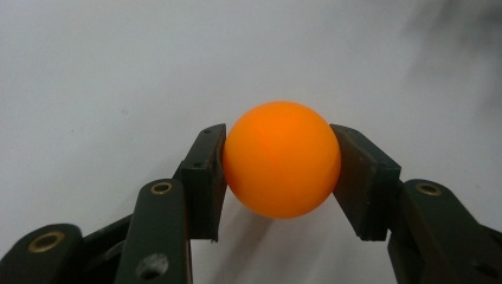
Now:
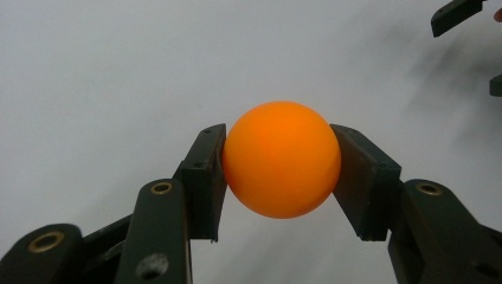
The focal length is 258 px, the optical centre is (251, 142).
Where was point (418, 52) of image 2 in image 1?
[411, 7]
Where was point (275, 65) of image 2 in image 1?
[225, 44]
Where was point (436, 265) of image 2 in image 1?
on the gripper
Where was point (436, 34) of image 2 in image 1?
out of view
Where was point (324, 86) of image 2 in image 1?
[294, 64]
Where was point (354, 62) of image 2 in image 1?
[330, 28]
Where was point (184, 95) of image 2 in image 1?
[99, 98]
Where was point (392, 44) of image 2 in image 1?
[377, 0]
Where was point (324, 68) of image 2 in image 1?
[292, 39]
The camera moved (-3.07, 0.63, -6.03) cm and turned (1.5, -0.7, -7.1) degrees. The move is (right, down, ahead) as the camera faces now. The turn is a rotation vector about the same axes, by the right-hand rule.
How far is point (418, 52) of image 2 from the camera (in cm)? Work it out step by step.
Same point in image 1: (411, 7)
Lens distortion: small
Without the rotation = (411, 7) rotated by (-1.5, 0.7, 7.1) degrees = (428, 35)
Parallax in y = 35 − 52 = -17 px
Pixels from centre = 35 − 142 = -107 px
Depth = (focal length × move down − pixels from centre × move ahead) / parallax = (258 × 0.63 − (-107) × (-6.03)) / (-17) = (162.54 − 645.21) / (-17) = -482.67 / (-17) = 28.4 cm
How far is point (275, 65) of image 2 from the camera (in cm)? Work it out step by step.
Same point in image 1: (225, 44)
Lens distortion: small
Without the rotation = (225, 44) rotated by (-1.5, 0.7, 7.1) degrees = (240, 49)
Parallax in x = 240 − 275 = -35 px
Pixels from centre = 240 − 251 = -11 px
Depth = (focal length × move right − pixels from centre × move ahead) / parallax = (258 × (-3.07) − (-11) × (-6.03)) / (-35) = (-792.06 − 66.33) / (-35) = -858.39 / (-35) = 24.5 cm
